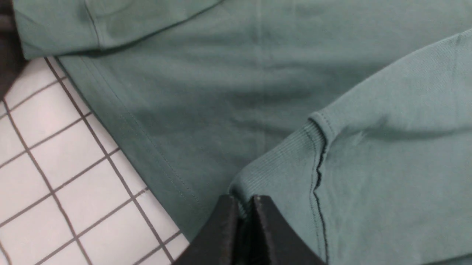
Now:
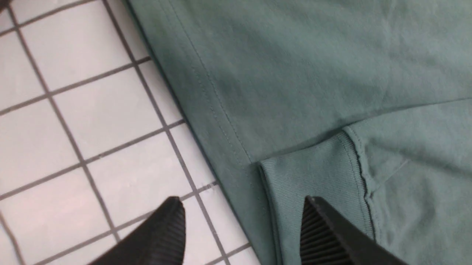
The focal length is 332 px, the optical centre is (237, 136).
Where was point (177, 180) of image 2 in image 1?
[118, 191]
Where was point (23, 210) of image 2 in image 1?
[16, 231]
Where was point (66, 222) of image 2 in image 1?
[44, 235]
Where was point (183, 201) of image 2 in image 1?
[125, 205]
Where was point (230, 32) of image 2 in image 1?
[143, 81]
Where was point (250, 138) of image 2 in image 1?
[166, 149]
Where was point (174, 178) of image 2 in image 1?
[116, 190]
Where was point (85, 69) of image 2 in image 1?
[50, 128]
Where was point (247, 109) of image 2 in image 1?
[162, 130]
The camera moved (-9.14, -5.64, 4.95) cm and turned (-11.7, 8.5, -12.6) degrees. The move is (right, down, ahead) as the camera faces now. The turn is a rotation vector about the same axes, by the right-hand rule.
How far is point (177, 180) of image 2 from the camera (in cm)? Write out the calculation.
In image 1: (118, 191)
Lens distortion: small
Corrected for the turn = (118, 191) rotated by (11.7, -8.5, 12.6) degrees = (58, 90)
Parallax in x = 58 - 177 = -119 px
Pixels from centre = 58 - 237 = -179 px
Depth = (focal length * move right - pixels from centre * move ahead) / parallax = (332 * (-9.14) - (-179) * 4.95) / (-119) = (-3034.48 - (-886.05)) / (-119) = -2148.43 / (-119) = 18.1 cm
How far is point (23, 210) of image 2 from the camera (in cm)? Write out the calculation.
In image 1: (16, 231)
Lens distortion: small
Corrected for the turn = (16, 231) rotated by (11.7, -8.5, 12.6) degrees = (-67, 108)
Parallax in y = 108 - 210 = -102 px
Pixels from centre = 108 - 136 = -28 px
Depth = (focal length * move down - pixels from centre * move ahead) / parallax = (332 * (-5.64) - (-28) * 4.95) / (-102) = (-1872.48 - (-138.6)) / (-102) = -1733.88 / (-102) = 17.0 cm
